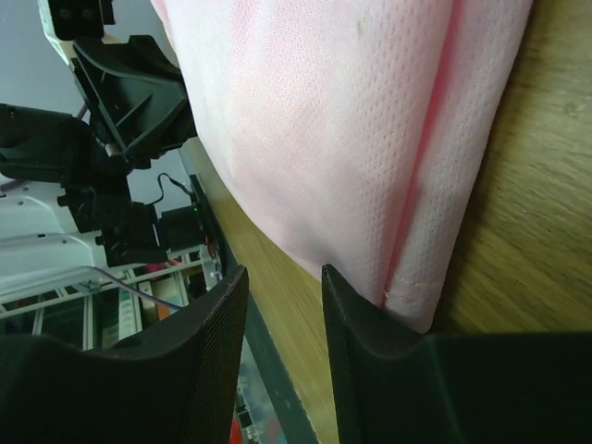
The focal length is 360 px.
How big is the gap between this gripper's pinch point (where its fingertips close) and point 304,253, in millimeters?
12

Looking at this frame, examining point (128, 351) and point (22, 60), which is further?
point (22, 60)

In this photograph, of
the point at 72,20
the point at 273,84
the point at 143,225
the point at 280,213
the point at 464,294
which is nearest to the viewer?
the point at 464,294

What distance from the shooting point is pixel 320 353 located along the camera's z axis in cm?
20.3

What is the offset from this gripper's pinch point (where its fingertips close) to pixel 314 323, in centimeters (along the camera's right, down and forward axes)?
(1.5, 3.4, 4.9)

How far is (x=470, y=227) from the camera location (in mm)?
78

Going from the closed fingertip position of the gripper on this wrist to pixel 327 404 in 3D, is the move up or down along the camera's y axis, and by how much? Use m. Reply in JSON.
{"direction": "down", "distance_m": 0.088}

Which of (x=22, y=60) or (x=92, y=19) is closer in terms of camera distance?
(x=92, y=19)

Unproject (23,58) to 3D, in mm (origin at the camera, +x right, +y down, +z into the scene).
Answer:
(-441, -265, 576)

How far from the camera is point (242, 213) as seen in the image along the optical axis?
0.31m

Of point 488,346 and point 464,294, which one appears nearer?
point 488,346

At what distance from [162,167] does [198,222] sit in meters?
0.31

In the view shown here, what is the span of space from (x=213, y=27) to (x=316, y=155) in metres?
0.09

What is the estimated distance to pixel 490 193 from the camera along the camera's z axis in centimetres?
7.1

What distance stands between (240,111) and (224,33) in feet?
0.10

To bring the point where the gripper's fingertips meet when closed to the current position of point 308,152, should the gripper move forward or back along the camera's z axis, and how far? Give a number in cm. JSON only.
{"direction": "back", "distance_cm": 3.6}

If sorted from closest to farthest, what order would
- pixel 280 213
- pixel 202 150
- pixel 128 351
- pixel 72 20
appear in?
pixel 128 351
pixel 280 213
pixel 72 20
pixel 202 150

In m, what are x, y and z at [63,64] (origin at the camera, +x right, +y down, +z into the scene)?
(-0.395, -0.268, 0.602)

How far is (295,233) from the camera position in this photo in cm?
15.2

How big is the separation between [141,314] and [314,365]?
2.95 m

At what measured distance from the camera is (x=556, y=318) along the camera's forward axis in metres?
0.06

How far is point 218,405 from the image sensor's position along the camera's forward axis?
95mm

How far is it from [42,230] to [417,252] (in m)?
0.45

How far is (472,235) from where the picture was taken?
7.8 centimetres

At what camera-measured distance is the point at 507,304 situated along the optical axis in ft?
0.24

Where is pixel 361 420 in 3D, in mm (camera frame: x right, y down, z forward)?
(11, 35, 64)
